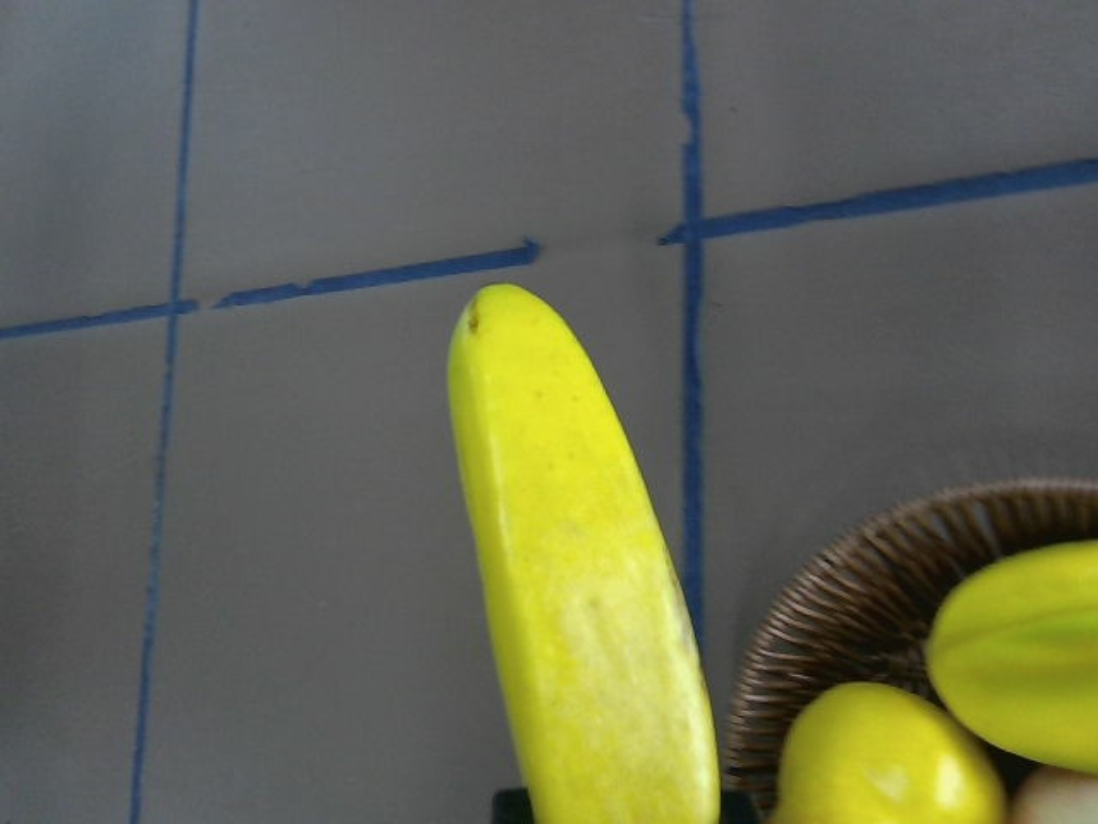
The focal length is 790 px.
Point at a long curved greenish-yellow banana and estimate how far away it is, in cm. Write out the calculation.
Pixel: (592, 634)
Edges: (482, 581), (663, 540)
Size in pixels = sqrt((663 - 482)^2 + (581 - 540)^2) = 186 px
Actual size ≈ 3.3 cm
Distance = focal length * actual size / size in pixels = 790 * 3.3 / 186 = 14.0 cm
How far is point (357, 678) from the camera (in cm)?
46.3
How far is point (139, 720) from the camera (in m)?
0.552
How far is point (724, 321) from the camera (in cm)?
37.7
